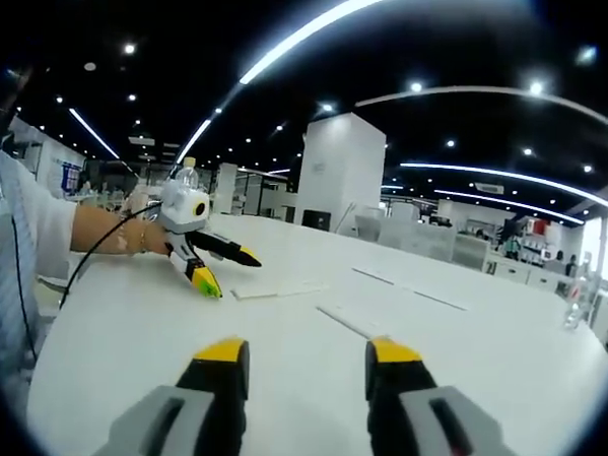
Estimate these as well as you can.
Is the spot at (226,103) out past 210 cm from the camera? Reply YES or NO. YES.
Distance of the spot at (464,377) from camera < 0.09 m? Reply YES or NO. NO.
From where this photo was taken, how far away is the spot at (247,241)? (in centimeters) The camera is 71.2 cm from the spot at (247,241).
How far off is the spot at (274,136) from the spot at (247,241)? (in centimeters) About 444.1 cm.
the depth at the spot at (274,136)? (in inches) The camera is 180.0 in from the spot at (274,136).
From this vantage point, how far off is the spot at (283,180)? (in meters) Somewhere near 5.102 m.
